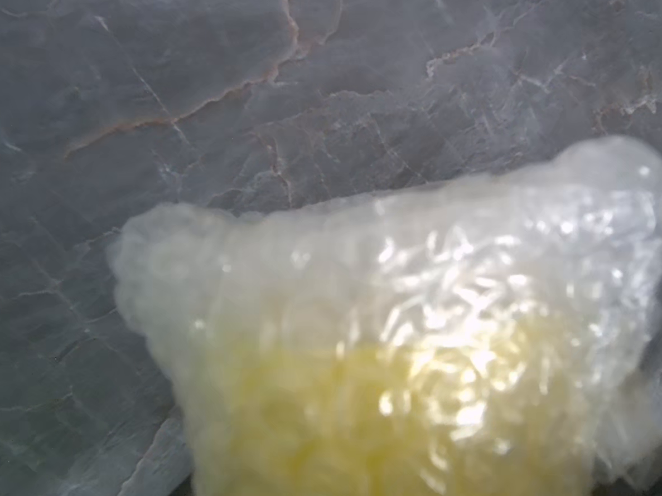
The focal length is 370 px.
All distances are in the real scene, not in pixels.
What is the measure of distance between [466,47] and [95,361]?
0.16 meters

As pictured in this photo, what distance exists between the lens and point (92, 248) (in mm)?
127

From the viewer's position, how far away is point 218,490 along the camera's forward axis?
0.08m

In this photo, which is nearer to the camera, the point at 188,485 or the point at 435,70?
the point at 188,485

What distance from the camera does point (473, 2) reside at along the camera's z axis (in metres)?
0.14

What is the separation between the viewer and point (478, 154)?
13.8 cm

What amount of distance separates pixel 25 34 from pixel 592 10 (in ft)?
0.68

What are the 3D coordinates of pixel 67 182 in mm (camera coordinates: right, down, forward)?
(-76, -18, 127)

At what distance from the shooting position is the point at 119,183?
0.420 feet

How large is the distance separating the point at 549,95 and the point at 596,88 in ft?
0.08

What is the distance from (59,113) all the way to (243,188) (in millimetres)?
55

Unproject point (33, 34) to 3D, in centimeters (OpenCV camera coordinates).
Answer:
(-8.5, -5.9, 12.7)

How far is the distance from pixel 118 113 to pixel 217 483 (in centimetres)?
10.4

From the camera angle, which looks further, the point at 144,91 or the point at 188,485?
the point at 144,91

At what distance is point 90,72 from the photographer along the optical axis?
12.8cm

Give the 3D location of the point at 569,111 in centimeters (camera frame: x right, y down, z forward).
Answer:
(10.2, -5.5, 14.3)

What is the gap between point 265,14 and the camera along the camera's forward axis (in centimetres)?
13.3

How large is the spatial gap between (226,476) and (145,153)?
94mm

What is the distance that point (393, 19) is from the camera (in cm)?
13.7

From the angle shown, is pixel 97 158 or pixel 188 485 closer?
pixel 188 485

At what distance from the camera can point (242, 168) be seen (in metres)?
0.13
